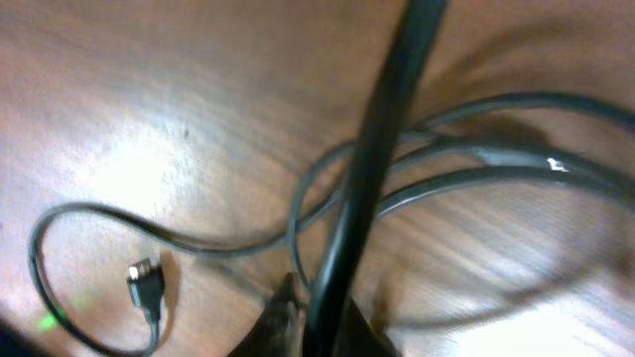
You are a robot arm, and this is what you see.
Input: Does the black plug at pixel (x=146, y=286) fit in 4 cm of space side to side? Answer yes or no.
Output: Yes.
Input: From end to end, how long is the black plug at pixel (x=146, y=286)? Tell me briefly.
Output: 5.0 cm, roughly.
